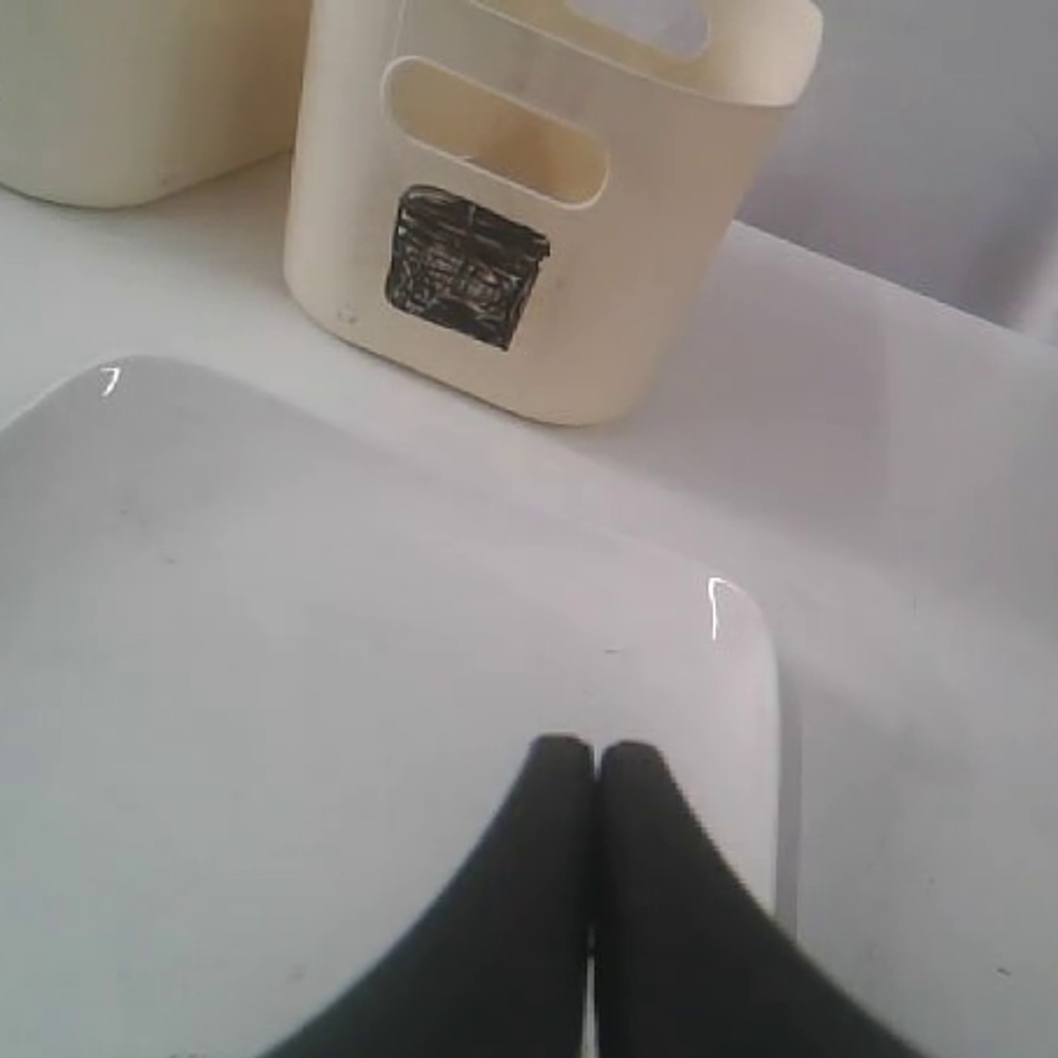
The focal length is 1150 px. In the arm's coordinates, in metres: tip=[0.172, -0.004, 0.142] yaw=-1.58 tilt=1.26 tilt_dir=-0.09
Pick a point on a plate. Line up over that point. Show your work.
Plate: pixel (208, 700)
Going straight down, the gripper lands: below the image
Offset right in the image: about -0.063 m
Offset up in the image: about 0.140 m
Image right, in the arm's axes = (cos(yaw), sin(yaw)) = (cos(-1.58), sin(-1.58)) = (-0.009, -1.000)
Image up, in the arm's axes = (-sin(yaw), cos(yaw)) = (1.000, -0.009)
Move = offset right * image right + offset up * image up = -0.063 * (-0.009, -1.000) + 0.140 * (1.000, -0.009) = (0.141, 0.062) m
Goal = tip + move = (0.172, -0.004) + (0.141, 0.062) = (0.313, 0.058) m
Distance to move = sqrt(0.141^2 + 0.062^2) = 0.154 m
Lined up before the move (within 0.02 m)? 0.154 >= 0.02, so no
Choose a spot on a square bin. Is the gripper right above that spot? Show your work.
Square bin: pixel (530, 213)
Going straight down, the gripper lands: below the image
Offset right in the image: about -0.001 m
Offset up in the image: about 0.309 m
Image right, in the arm's axes = (cos(yaw), sin(yaw)) = (cos(-1.58), sin(-1.58)) = (-0.009, -1.000)
Image up, in the arm's axes = (-sin(yaw), cos(yaw)) = (1.000, -0.009)
Move = offset right * image right + offset up * image up = -0.001 * (-0.009, -1.000) + 0.309 * (1.000, -0.009) = (0.309, -0.002) m
Goal = tip + move = (0.172, -0.004) + (0.309, -0.002) = (0.481, -0.006) m
Distance to move = sqrt(0.309^2 + (-0.002)^2) = 0.309 m
Lined up (within 0.02 m)? 0.309 >= 0.02, so no
